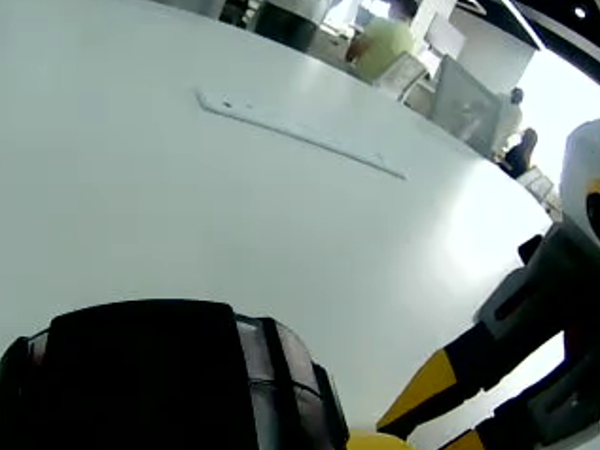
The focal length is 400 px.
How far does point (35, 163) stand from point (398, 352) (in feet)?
0.822

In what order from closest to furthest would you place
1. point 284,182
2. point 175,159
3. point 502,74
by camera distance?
point 175,159, point 284,182, point 502,74

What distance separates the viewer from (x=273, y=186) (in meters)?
0.313

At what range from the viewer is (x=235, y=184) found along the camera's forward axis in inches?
11.27

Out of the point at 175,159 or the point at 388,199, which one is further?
the point at 388,199

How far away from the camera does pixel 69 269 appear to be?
0.160 m

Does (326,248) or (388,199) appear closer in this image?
(326,248)

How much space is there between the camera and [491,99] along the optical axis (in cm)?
137.6

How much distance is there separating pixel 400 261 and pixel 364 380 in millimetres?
138

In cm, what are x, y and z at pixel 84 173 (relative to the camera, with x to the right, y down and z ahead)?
(-12.8, -3.3, 21.5)

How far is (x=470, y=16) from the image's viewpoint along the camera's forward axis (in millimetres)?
5111

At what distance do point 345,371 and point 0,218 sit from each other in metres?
0.195

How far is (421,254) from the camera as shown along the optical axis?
13.92 inches

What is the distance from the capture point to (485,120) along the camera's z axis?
1.367 meters

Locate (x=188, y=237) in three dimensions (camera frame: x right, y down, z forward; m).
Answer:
(-0.062, 0.007, 0.219)

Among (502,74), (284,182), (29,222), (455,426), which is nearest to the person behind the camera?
(29,222)

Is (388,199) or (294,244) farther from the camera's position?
(388,199)

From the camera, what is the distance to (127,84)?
34.3 centimetres

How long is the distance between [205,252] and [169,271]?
0.028 meters

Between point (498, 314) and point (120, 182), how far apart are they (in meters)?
0.231

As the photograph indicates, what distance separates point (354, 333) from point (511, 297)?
94 mm

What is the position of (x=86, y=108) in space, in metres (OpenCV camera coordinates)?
(-0.164, -0.095, 0.274)

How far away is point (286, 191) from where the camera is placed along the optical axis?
31.5cm
